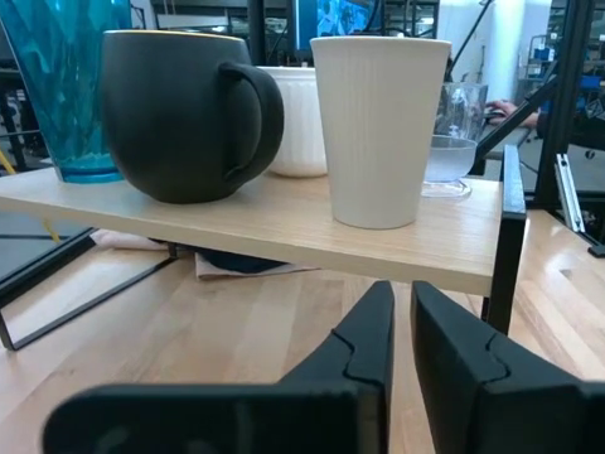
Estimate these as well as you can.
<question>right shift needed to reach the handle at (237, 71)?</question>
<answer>No</answer>
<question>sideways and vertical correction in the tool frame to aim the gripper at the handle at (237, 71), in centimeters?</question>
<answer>8.7 centimeters to the left / 6.2 centimeters up</answer>
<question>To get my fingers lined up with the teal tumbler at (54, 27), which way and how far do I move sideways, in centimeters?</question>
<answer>23.1 centimeters to the left</answer>
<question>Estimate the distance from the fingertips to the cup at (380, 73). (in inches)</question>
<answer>5.5 inches</answer>
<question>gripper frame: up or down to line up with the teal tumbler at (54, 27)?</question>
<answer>Up</answer>
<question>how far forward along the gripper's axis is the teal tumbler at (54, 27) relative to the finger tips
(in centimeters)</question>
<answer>22.1 centimeters</answer>
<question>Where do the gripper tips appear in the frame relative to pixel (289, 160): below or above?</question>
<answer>Below</answer>
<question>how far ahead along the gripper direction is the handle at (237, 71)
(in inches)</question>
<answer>6.5 inches</answer>
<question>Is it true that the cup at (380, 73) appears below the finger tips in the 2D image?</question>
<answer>No</answer>
